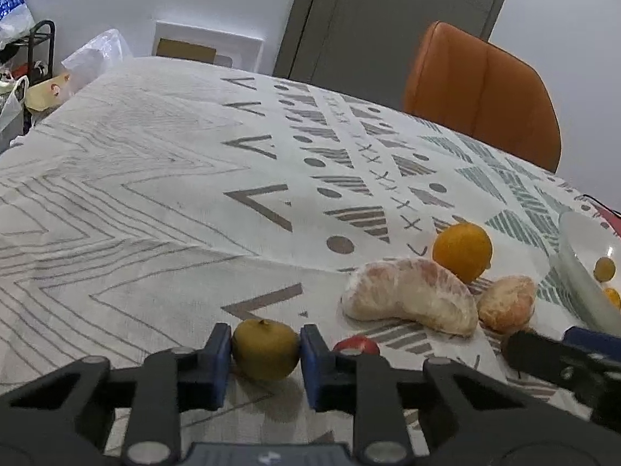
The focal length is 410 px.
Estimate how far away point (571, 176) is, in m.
1.05
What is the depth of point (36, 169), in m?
0.23
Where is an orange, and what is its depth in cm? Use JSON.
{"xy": [461, 249], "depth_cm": 24.0}
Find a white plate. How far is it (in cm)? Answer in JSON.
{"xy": [585, 241], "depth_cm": 34.2}
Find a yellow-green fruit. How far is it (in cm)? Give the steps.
Pixel: (265, 345)
Endpoints: (265, 319), (265, 380)
Size in the image = 380 - 319 = 61 px
Actual size ≈ 2.2 cm
Distance from the camera = focal length × actual size / size in the image = 410 × 2.2 / 61 = 14.8 cm
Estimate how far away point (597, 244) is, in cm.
34.5
